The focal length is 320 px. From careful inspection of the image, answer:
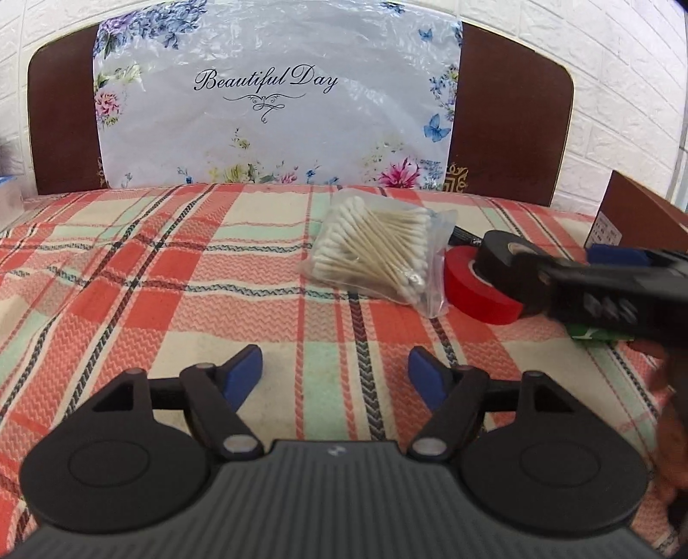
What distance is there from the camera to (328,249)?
194 millimetres

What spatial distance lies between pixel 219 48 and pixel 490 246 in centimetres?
34.3

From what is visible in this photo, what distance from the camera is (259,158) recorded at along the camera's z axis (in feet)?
1.178

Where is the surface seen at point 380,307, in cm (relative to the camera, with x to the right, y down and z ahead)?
(2.8, 1.8, 18.9)

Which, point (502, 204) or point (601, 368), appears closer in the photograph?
point (601, 368)

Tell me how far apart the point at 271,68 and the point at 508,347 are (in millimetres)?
350

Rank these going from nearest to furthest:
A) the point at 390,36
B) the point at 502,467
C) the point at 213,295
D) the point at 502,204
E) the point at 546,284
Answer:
the point at 502,467, the point at 546,284, the point at 213,295, the point at 390,36, the point at 502,204

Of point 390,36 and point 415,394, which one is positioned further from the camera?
point 390,36

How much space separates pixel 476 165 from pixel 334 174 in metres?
0.191

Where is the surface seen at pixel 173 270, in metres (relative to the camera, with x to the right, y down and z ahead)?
(-0.108, -0.004, 0.199)

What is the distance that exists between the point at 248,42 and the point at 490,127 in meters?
0.315

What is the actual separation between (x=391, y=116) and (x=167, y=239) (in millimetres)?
279

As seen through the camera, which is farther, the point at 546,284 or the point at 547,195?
the point at 547,195

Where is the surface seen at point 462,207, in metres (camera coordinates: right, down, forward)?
(0.145, -0.078, 0.337)

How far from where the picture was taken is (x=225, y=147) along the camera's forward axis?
34.8cm

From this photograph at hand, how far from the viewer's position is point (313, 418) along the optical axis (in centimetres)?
12.6

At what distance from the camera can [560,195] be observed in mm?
436

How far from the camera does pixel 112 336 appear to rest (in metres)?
0.148

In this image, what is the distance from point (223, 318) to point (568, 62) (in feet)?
1.848

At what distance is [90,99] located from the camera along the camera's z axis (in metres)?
0.279

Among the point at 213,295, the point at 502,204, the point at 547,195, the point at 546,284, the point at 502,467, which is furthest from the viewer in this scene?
the point at 547,195

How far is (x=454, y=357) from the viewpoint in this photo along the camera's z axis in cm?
15.9

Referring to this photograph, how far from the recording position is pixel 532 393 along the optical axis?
71 millimetres
